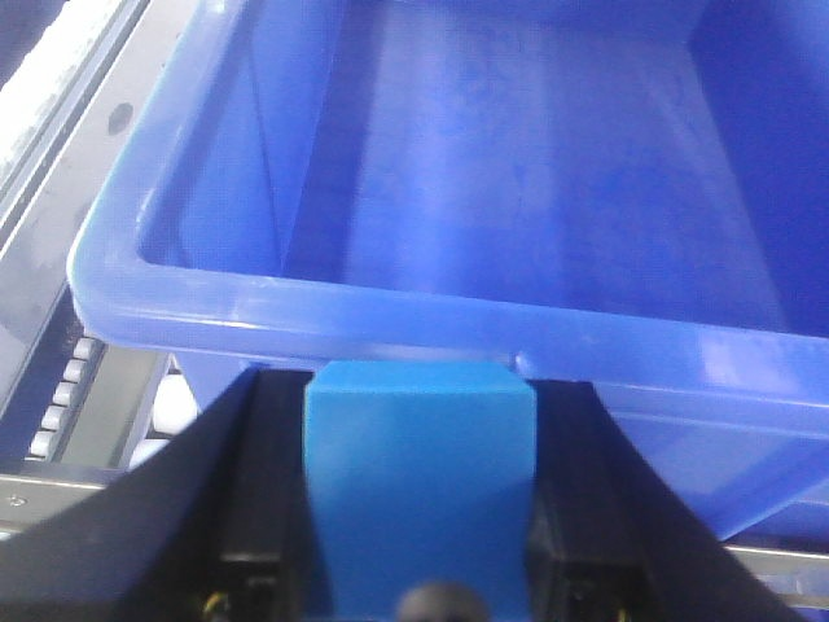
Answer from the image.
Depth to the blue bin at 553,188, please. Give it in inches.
18 inches

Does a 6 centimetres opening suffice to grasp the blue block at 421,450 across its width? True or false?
true

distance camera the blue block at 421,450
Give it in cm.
9 centimetres

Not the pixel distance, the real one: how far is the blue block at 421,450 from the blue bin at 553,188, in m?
0.38 metres

